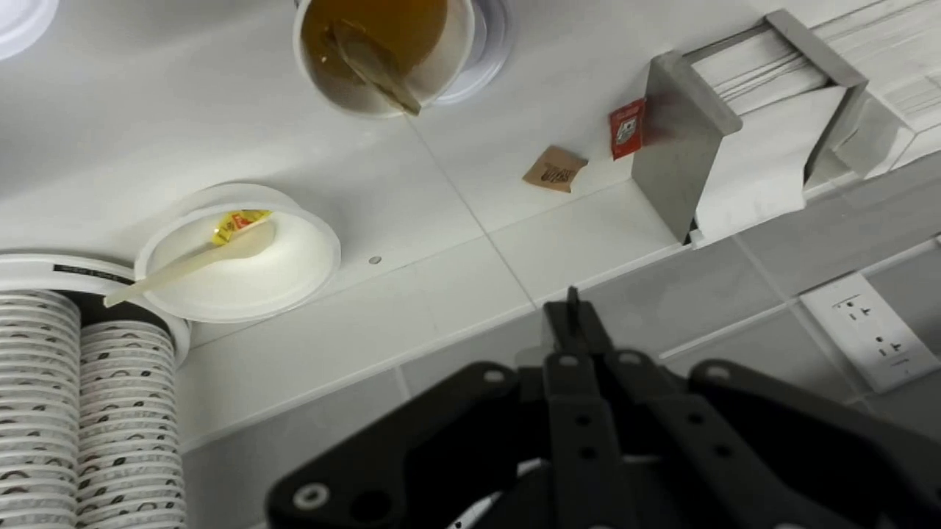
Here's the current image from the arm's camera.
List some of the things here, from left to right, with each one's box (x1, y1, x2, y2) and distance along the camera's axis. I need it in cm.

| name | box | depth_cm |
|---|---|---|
| stack of paper cups | [0, 291, 80, 529] | 40.2 |
| white bowl | [0, 493, 76, 513] | 33.7 |
| stack of paper cups | [78, 321, 185, 529] | 42.0 |
| white spoon | [104, 220, 275, 307] | 47.4 |
| white bowl | [135, 184, 340, 323] | 49.2 |
| yellow packet | [212, 210, 272, 246] | 44.9 |
| cup of brown liquid | [293, 0, 475, 118] | 29.6 |
| white bowl | [293, 0, 475, 118] | 29.1 |
| white plastic lid | [434, 0, 516, 105] | 40.6 |
| brown packet | [523, 146, 588, 193] | 56.8 |
| red packet | [609, 98, 645, 160] | 54.8 |
| white electrical outlet | [800, 273, 941, 392] | 54.7 |

